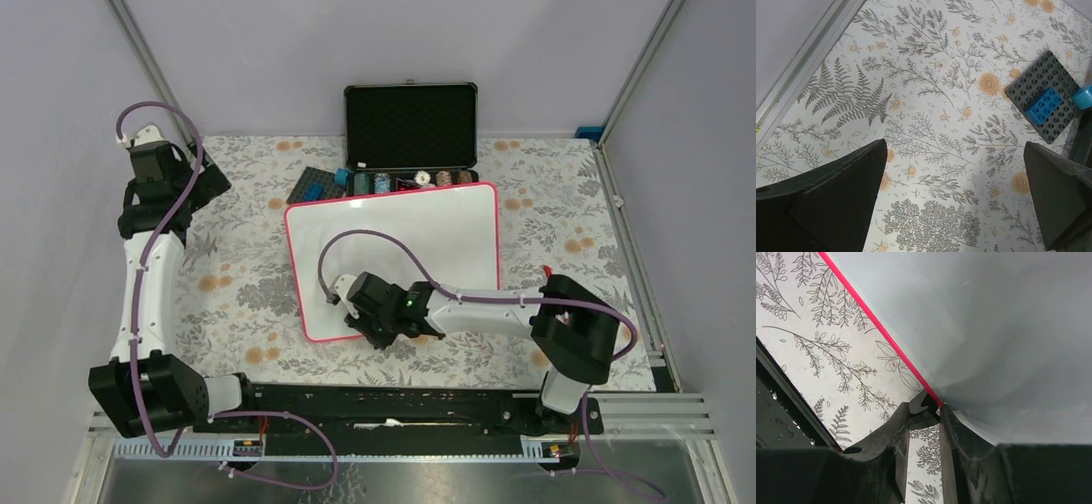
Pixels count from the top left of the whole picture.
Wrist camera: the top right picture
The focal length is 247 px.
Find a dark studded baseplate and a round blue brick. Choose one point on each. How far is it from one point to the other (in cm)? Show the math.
Dark studded baseplate: at (1049, 83), depth ~ 45.9 cm
Round blue brick: at (1086, 96), depth ~ 44.9 cm
Gap in the image plane ~ 7.0 cm
Depth gap = 45.9 - 44.9 = 1.0 cm
Straight-line distance = sqrt(gap in the image plane**2 + depth gap**2) = sqrt(7.0**2 + 1.0**2) = 7.1 cm
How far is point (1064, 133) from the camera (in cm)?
46.7
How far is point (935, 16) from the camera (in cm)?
42.2
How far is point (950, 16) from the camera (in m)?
0.430
